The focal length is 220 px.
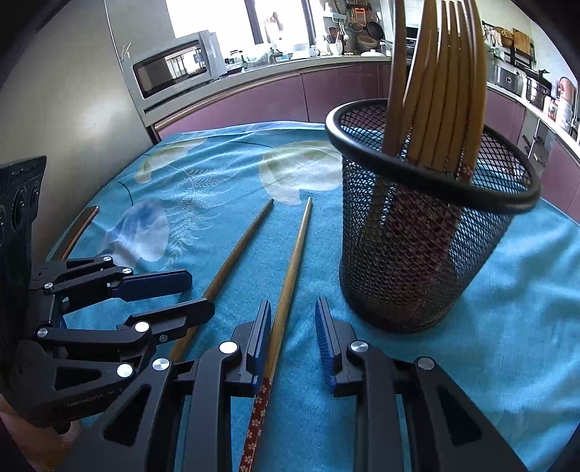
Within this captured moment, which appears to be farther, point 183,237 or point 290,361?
point 183,237

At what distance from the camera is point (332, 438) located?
8.0cm

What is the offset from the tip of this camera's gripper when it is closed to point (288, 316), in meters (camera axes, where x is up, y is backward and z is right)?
(-0.003, 0.000, -0.003)

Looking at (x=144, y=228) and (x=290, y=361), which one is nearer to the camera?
(x=290, y=361)

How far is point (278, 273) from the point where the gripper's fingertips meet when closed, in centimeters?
3.2

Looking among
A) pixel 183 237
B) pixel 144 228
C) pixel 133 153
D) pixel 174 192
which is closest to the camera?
pixel 183 237

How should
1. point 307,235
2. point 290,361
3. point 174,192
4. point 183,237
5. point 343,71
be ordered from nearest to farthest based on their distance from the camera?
point 290,361 → point 307,235 → point 183,237 → point 174,192 → point 343,71

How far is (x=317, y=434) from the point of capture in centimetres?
8.3

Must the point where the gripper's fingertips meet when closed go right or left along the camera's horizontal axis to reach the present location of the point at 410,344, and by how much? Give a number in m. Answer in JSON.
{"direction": "right", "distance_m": 0.066}

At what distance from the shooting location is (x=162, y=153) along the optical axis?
0.374 m

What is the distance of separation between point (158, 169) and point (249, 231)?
276mm

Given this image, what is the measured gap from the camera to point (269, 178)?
0.744ft

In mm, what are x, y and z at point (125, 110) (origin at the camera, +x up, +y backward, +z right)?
(348, -349, -408)

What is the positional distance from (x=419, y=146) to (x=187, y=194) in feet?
0.793

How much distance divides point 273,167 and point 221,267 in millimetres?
137

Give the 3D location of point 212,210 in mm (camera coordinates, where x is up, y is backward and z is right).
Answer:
(41, -209, -77)

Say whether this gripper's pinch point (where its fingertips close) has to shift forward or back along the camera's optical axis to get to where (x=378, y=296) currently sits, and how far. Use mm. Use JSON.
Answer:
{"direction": "back", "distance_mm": 24}

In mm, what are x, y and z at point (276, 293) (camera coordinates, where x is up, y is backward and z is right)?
(-27, -141, -10)

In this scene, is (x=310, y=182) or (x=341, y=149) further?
(x=310, y=182)

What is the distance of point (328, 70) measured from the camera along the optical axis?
92.7cm

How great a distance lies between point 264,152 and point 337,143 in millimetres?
232

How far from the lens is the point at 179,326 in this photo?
0.341ft

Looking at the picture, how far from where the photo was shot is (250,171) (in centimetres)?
24.2

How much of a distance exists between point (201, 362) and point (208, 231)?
0.463ft

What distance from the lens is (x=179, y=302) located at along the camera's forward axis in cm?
14.8

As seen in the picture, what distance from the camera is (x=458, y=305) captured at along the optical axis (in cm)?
10.9

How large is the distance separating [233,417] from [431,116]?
0.606 ft
